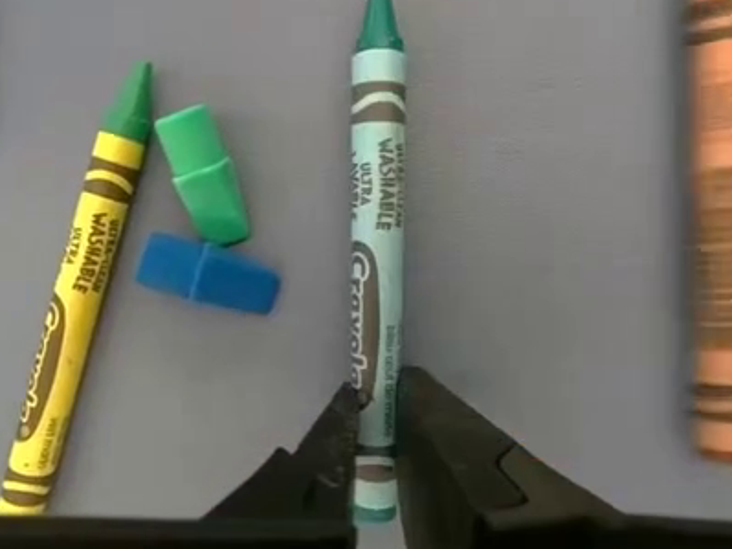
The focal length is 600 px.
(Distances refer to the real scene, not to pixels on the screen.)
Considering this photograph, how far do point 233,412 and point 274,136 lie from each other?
5.1 centimetres

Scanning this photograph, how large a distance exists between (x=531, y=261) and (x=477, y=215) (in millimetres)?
12

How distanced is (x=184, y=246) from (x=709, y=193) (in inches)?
3.40

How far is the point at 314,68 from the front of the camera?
10.5cm

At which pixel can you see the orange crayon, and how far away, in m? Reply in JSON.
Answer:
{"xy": [725, 215], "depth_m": 0.103}

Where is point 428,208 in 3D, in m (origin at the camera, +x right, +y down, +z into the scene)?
(0.011, -0.011, 0.106)

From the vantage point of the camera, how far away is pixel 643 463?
10.9 centimetres

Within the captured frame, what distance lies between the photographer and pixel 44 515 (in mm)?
109

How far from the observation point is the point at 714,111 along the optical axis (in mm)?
102

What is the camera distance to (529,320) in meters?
0.107

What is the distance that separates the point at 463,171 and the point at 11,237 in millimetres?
86

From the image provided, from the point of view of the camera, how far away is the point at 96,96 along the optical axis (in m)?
0.106

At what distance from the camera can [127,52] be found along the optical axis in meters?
0.105

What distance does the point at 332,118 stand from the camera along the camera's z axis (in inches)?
4.16

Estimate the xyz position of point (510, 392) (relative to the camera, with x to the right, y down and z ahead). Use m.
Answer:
(0.025, 0.021, 0.108)
